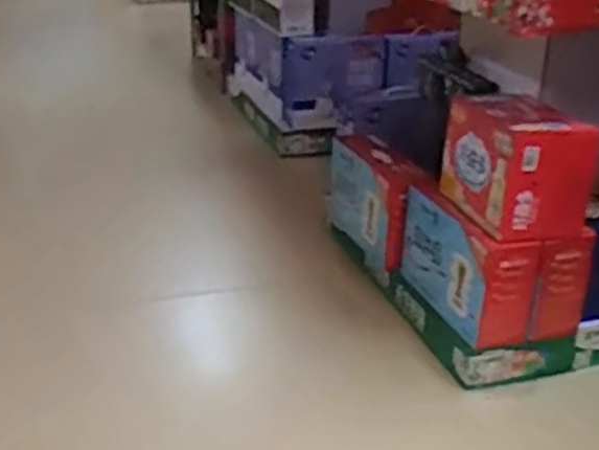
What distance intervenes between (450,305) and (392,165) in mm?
384

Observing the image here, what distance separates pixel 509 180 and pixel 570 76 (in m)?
0.311

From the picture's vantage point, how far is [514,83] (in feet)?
5.712

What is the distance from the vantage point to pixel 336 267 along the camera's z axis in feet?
7.159

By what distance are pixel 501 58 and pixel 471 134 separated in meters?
0.287

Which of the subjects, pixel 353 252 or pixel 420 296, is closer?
pixel 420 296

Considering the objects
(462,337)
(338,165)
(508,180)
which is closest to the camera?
(508,180)

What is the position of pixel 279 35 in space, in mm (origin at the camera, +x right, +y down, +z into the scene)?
(-68, -657, 2784)

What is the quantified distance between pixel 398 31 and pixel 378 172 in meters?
1.161

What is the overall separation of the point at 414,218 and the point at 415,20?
1341 millimetres

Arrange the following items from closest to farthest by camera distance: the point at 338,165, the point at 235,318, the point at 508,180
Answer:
the point at 508,180, the point at 338,165, the point at 235,318

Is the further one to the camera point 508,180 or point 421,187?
point 421,187

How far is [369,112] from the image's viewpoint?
1994 mm

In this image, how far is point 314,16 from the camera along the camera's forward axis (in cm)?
281.7

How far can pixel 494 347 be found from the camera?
1.527 m

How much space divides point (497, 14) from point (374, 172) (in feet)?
1.905

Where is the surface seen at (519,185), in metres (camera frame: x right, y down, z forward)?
(0.382, -0.068, 1.405)

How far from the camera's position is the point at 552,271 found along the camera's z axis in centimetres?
148.4

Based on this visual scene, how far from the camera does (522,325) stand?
1.517 meters

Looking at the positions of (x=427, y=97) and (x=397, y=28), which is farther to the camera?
(x=397, y=28)

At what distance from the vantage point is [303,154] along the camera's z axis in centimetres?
263.9

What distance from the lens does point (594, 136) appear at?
54.33 inches

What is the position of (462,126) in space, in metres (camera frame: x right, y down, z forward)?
(0.312, -0.189, 1.542)
